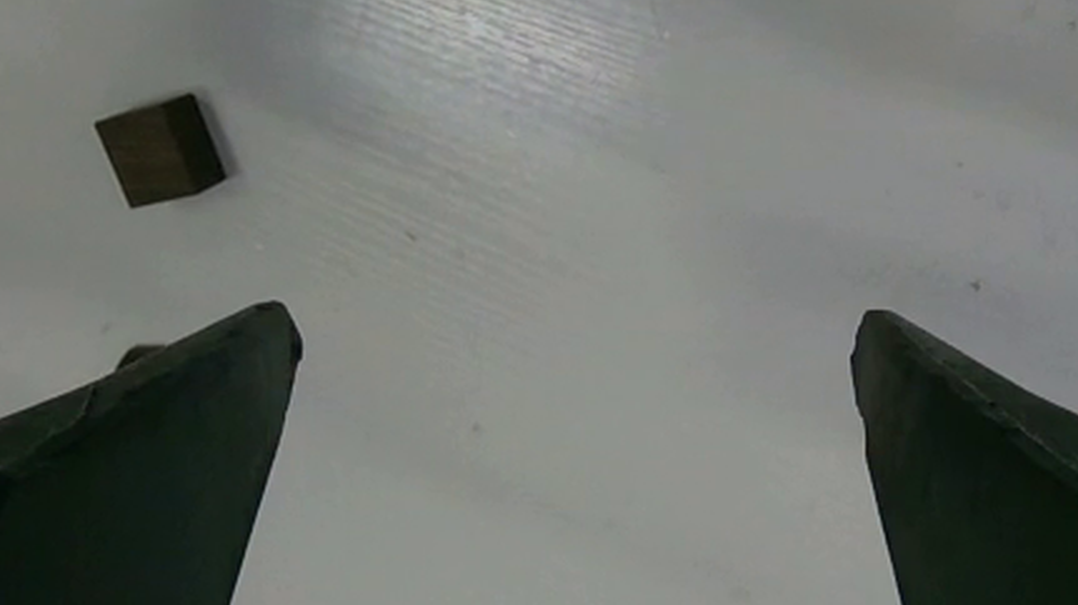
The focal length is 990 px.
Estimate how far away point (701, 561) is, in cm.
31.6
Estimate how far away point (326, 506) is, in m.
0.357
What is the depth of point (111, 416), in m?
0.099
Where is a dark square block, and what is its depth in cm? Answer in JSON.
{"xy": [161, 146], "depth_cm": 30.3}
